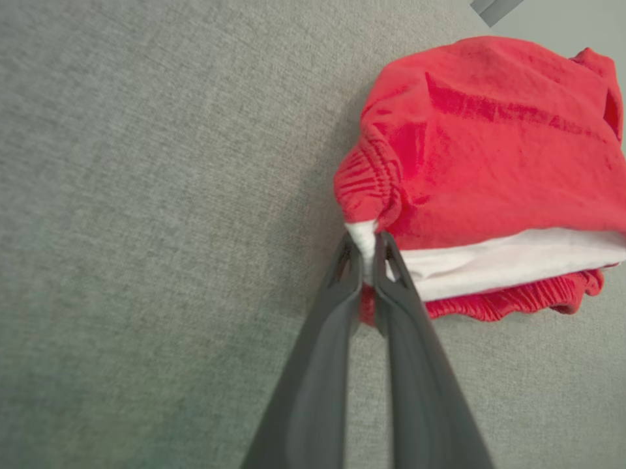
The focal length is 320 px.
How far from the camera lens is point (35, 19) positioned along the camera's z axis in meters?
0.095

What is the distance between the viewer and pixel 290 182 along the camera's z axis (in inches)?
4.83

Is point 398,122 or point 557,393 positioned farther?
point 557,393

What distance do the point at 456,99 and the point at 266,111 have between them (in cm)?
9.1

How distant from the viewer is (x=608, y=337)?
0.236 metres

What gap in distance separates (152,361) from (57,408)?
2.2cm

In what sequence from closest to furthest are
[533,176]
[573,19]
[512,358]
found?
1. [533,176]
2. [512,358]
3. [573,19]

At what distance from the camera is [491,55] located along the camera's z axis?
0.154 m

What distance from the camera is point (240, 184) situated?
0.372ft

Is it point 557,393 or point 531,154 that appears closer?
point 531,154

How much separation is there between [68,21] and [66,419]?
11.2 centimetres

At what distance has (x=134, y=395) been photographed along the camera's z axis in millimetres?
90

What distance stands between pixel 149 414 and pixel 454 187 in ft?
0.426

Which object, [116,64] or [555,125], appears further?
[555,125]

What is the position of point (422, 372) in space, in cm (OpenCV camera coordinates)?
(2.2, 2.7, 6.1)

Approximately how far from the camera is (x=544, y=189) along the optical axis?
13.4 cm

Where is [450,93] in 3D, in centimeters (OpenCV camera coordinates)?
(6.6, -6.8, 14.3)

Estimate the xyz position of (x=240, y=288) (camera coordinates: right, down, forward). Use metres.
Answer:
(-0.023, 0.017, 0.107)

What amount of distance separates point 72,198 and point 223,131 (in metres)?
0.049

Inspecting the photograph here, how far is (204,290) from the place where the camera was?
4.02 inches

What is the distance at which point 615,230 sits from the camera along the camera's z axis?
0.139m

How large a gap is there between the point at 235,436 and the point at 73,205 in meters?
0.080

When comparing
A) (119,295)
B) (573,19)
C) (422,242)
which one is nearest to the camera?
(119,295)
